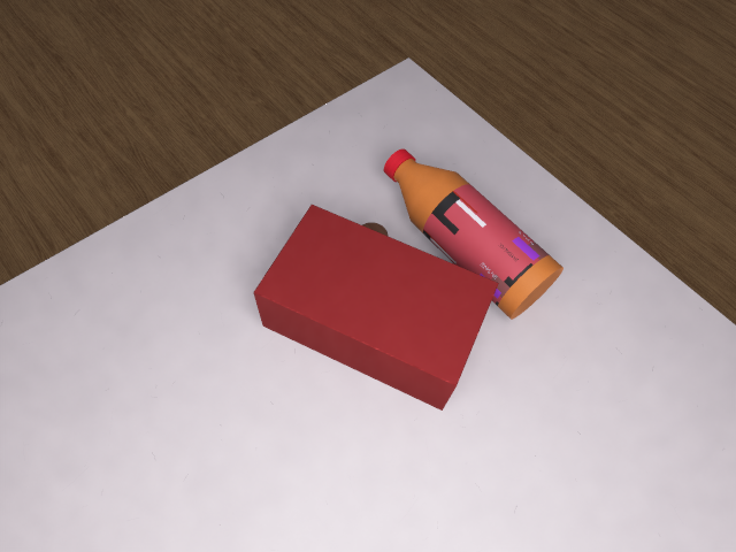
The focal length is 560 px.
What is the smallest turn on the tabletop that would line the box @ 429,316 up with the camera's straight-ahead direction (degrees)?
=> 69 deg
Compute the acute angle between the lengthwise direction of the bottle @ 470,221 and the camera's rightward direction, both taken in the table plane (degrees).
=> 50 deg
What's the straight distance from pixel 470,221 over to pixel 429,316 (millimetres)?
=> 102 mm
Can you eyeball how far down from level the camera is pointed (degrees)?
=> 61 deg
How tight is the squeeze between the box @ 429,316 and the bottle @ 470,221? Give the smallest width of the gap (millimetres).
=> 7 mm
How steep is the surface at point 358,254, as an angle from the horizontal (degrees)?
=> 0 deg
